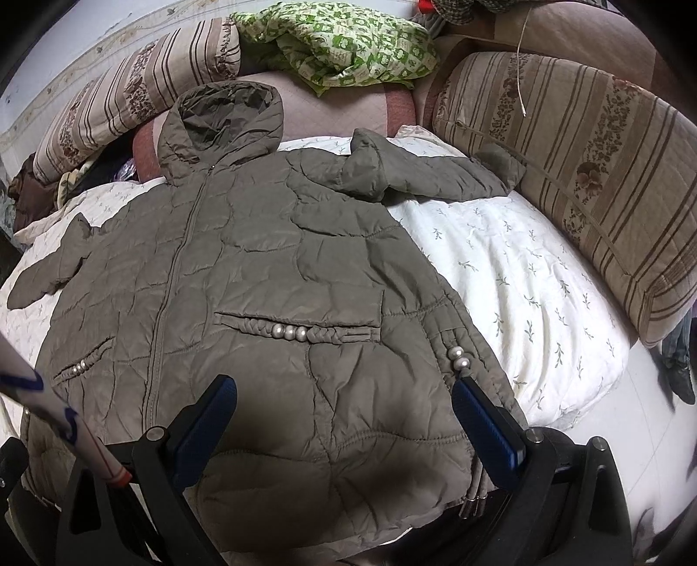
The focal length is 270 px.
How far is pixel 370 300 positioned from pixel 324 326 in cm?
4.4

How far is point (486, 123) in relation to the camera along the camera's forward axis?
450 millimetres

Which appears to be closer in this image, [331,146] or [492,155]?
[492,155]

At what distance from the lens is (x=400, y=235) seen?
0.250m

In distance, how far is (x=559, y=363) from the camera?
0.206 meters

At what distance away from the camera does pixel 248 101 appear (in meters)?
0.464

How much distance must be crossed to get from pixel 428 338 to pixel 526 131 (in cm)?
49.6

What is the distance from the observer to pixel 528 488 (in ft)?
0.137

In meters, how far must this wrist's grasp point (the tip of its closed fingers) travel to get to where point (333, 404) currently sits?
0.057

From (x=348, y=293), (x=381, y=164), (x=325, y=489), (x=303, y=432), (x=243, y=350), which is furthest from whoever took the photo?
(x=381, y=164)

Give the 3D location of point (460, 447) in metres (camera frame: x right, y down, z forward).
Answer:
(0.075, 0.094, 0.142)

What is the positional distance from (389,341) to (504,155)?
0.485 meters

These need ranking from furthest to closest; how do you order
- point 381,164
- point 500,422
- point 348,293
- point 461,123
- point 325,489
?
point 461,123 > point 381,164 > point 348,293 > point 325,489 > point 500,422

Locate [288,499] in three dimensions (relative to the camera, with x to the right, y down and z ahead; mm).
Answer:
(-34, 124, 132)

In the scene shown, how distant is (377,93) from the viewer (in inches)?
21.66

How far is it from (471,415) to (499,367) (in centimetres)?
10.4

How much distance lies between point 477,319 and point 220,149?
0.609 m

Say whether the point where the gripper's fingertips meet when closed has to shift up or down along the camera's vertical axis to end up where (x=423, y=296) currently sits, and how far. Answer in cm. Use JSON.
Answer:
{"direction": "up", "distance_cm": 4.0}

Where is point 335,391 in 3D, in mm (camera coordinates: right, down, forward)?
(-6, 62, 178)

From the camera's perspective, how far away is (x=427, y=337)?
19.2cm

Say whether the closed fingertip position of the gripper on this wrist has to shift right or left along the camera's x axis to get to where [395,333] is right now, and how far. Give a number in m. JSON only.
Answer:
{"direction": "right", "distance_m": 0.038}

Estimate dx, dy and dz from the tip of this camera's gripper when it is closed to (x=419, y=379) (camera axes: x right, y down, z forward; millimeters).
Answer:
(49, 15, 38)

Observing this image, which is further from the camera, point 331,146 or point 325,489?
point 331,146

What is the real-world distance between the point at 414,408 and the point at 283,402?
87 millimetres

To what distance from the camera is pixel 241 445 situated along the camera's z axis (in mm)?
151

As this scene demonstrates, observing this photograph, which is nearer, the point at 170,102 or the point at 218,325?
the point at 218,325

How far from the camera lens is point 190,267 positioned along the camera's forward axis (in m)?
0.263
